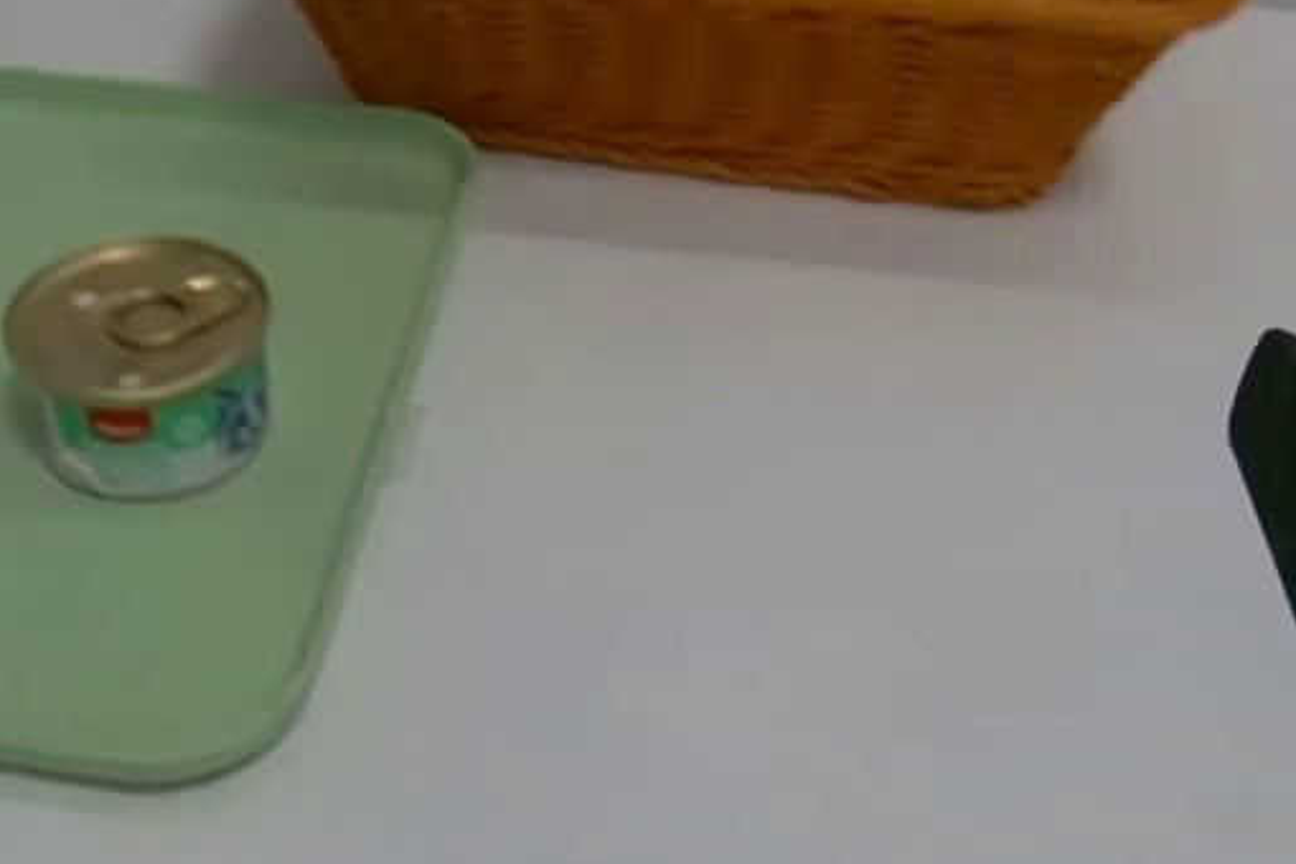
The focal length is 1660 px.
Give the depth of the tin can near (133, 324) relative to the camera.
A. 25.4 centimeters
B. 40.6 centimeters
B.
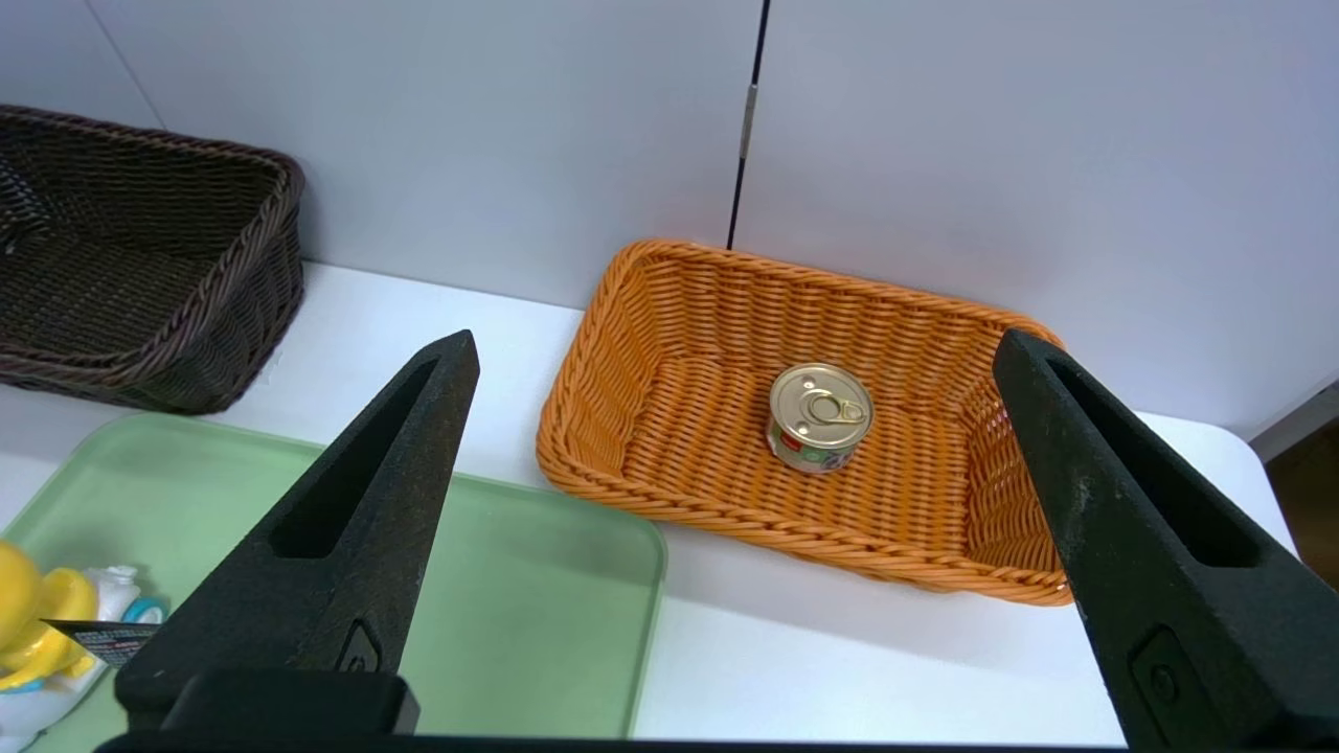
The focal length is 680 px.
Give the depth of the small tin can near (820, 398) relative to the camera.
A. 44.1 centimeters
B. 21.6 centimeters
A.
